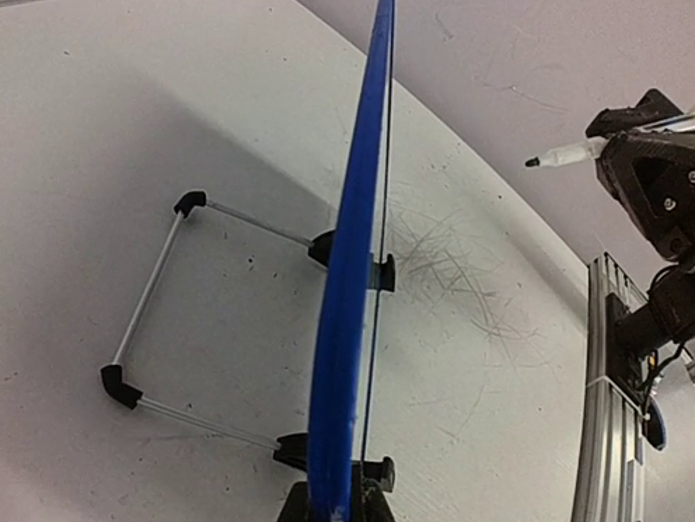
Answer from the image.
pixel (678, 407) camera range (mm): 618
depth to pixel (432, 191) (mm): 550
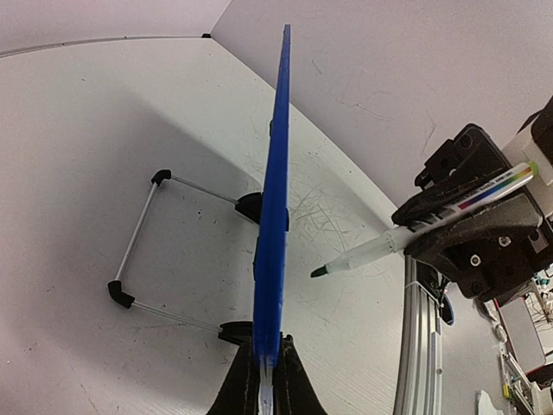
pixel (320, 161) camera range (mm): 603
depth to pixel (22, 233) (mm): 184
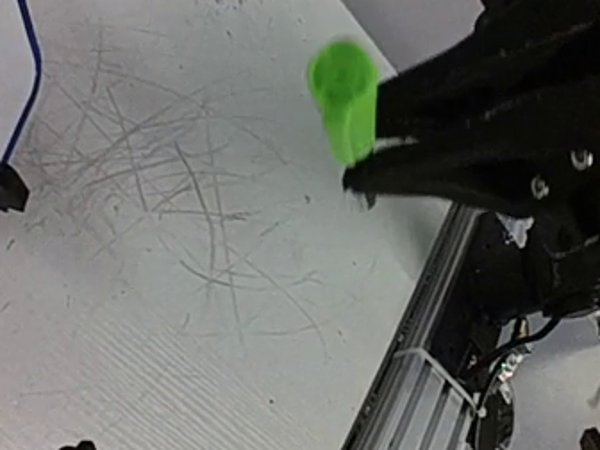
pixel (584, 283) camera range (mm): 454
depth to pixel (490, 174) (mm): 168
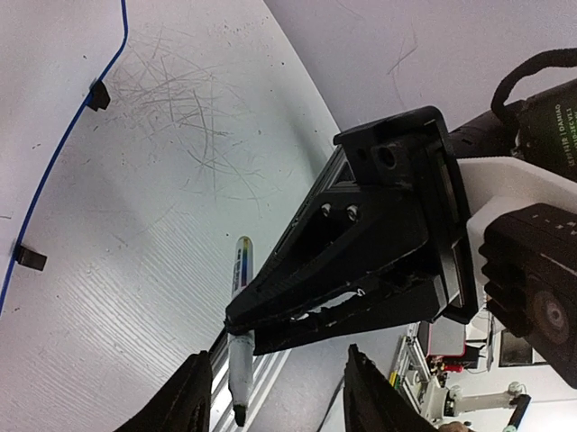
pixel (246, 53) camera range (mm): 443
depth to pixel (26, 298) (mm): 187
